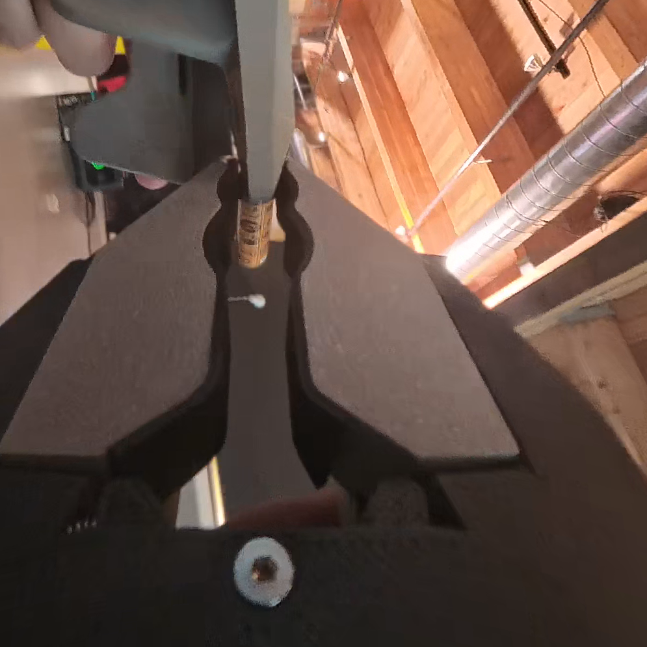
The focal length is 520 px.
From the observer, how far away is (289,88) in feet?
0.402

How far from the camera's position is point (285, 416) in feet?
1.472

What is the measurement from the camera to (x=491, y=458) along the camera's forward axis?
0.237 feet

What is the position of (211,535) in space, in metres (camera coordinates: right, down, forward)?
(-0.012, 0.020, 0.057)

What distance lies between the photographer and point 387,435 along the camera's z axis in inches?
2.84

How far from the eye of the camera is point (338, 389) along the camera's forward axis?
76 mm

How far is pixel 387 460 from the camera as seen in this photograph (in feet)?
0.235

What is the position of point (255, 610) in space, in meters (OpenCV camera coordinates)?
(-0.007, 0.025, 0.054)

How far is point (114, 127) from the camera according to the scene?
170mm

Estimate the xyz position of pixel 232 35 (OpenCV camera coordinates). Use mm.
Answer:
(-23, -71, 115)

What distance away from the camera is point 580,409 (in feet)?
0.258

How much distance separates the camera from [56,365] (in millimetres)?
74
